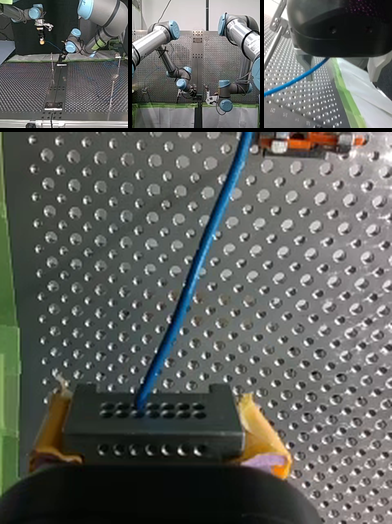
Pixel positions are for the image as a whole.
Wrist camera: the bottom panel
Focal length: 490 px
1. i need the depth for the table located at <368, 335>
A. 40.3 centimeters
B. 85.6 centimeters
A
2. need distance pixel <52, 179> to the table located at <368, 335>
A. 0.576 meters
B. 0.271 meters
B
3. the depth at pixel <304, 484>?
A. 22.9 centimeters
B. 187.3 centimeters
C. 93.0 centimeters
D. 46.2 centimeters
D
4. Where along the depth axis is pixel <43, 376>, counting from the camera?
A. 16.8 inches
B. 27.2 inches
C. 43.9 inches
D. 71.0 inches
A
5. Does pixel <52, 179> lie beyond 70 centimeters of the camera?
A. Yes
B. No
B
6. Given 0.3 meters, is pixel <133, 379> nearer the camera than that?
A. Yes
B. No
B
